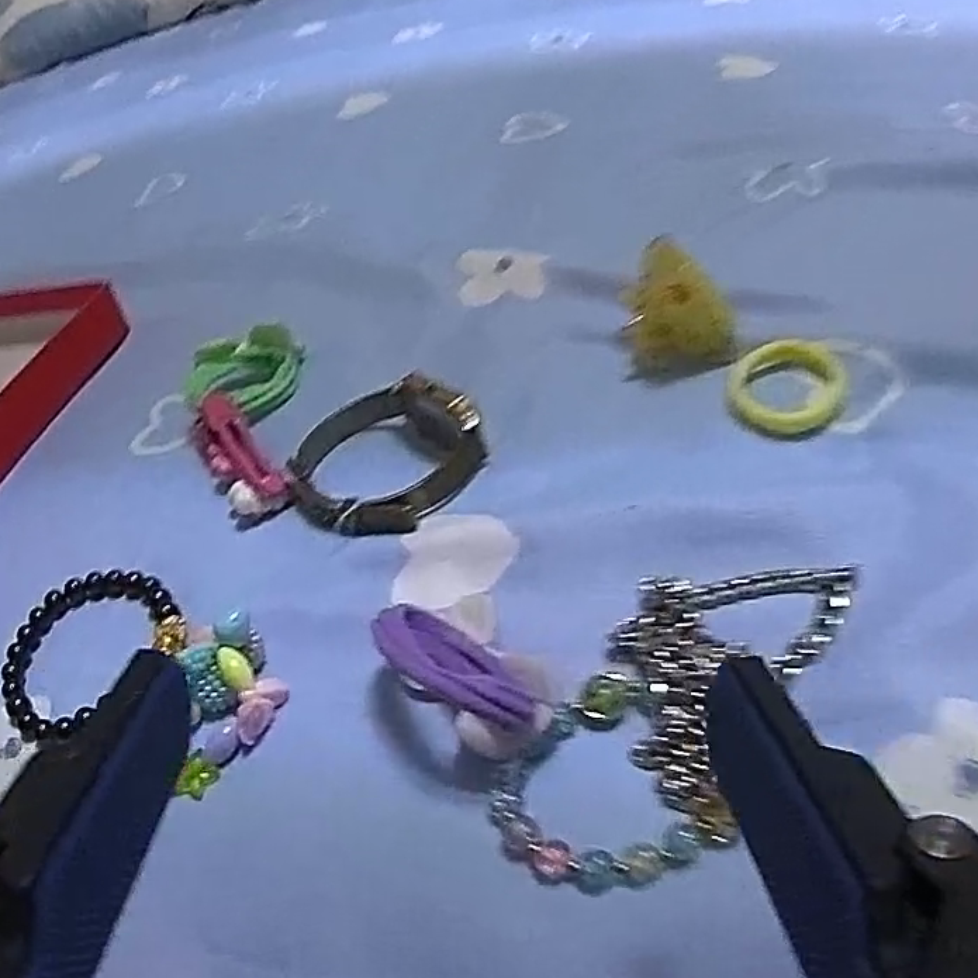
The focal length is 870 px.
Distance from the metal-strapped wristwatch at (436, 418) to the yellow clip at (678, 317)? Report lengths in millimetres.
87 millimetres
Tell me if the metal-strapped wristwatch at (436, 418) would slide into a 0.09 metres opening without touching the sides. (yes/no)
yes
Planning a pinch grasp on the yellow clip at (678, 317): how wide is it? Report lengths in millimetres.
34 millimetres
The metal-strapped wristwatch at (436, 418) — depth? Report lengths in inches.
11 inches
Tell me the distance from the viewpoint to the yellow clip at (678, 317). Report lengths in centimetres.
28 centimetres
